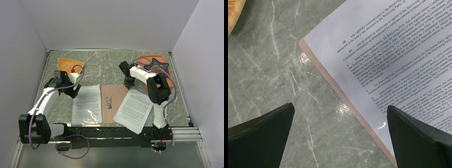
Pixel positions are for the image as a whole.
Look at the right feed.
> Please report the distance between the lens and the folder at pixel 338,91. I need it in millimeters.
232 mm.
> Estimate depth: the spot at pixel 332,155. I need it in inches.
10.2 in.
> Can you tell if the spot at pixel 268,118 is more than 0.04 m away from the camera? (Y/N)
Y.
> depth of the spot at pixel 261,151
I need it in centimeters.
9.5 cm.
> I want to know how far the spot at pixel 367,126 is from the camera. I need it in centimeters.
24.0 cm.
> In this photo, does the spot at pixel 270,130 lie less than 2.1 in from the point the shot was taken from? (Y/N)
N.
